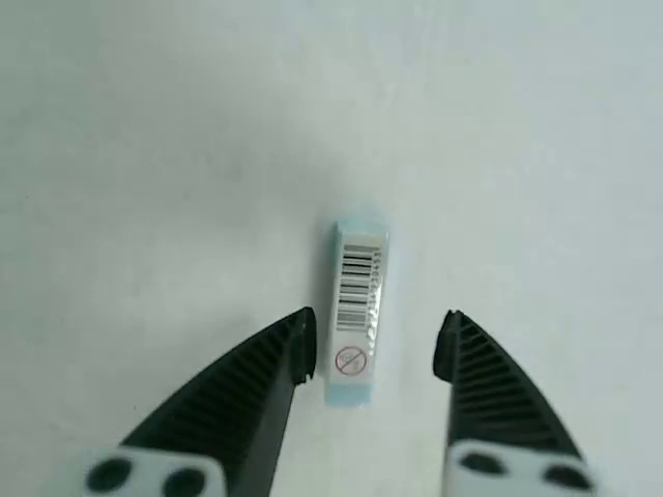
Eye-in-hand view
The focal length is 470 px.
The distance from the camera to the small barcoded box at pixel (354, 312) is six inches.
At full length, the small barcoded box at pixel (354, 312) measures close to three inches.
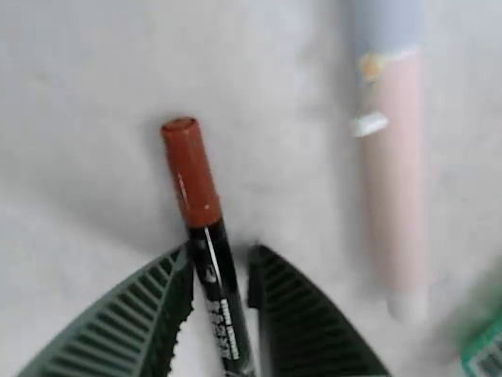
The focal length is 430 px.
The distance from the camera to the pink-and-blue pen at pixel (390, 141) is five inches.
